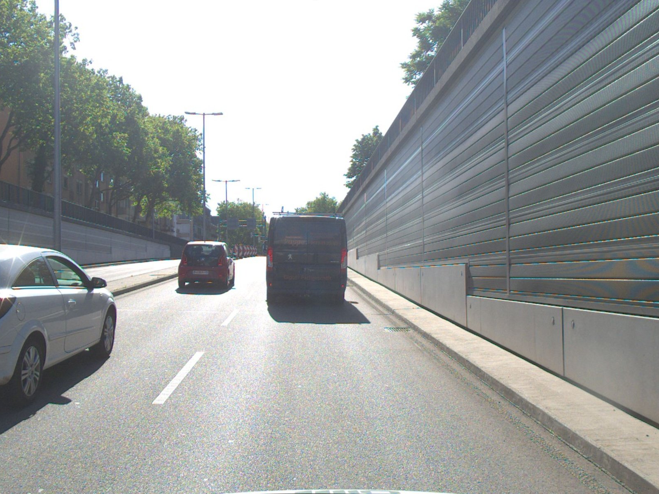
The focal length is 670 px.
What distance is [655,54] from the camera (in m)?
5.38

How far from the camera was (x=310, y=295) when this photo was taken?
51.9 ft

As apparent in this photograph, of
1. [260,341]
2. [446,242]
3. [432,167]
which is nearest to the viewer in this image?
[260,341]

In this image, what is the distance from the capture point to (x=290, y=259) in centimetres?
1602

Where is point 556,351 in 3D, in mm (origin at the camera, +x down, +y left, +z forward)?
(1089, -2476, 7343)

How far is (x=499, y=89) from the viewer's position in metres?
9.40

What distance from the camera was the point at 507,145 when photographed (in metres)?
9.15

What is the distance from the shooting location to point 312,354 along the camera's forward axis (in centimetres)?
939

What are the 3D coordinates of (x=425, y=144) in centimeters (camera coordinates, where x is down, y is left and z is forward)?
(-216, -213, 1476)

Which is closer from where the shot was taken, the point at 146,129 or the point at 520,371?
the point at 520,371

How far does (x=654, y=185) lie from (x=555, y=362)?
8.62ft

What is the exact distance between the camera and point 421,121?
14.8 m

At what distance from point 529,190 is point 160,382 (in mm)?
4922

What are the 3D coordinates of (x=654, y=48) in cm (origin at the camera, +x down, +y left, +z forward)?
(-152, -261, 541)

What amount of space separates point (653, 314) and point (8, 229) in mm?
32231

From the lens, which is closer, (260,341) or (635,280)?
(635,280)

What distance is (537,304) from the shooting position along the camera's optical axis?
7955 millimetres

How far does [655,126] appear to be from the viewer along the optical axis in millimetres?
5424

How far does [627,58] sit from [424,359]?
15.4 feet

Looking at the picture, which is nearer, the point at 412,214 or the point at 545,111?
the point at 545,111

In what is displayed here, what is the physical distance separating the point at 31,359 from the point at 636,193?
5.51 metres

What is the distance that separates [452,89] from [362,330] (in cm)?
451

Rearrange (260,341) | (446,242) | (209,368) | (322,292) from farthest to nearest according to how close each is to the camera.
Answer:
(322,292) → (446,242) → (260,341) → (209,368)
